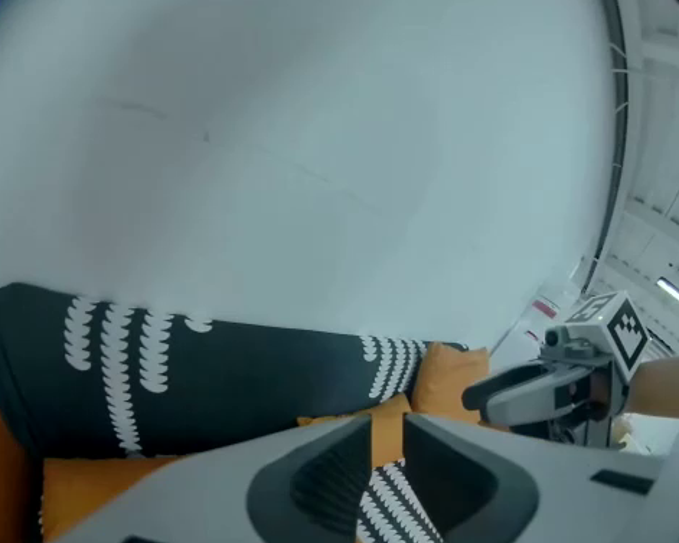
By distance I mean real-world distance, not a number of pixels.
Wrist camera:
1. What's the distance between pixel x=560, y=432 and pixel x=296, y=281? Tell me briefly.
46.8 cm or so.
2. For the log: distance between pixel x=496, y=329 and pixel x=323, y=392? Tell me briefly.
Around 118.5 cm.
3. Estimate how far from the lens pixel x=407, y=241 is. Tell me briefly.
That's 50.9 cm.
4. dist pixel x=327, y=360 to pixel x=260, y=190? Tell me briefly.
Somewhere around 36.9 cm.
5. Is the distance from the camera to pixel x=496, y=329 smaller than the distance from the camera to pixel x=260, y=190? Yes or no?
no
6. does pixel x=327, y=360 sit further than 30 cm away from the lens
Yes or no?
yes
